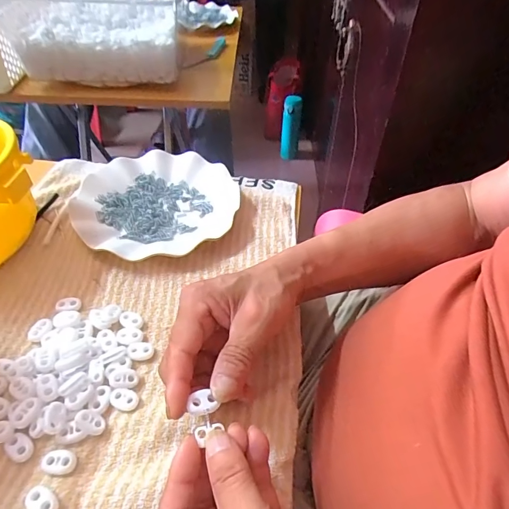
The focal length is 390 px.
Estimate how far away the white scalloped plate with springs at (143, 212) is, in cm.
45.7
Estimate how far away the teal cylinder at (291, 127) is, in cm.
144.6
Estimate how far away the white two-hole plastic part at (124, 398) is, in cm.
29.9
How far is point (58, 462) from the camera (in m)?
0.267
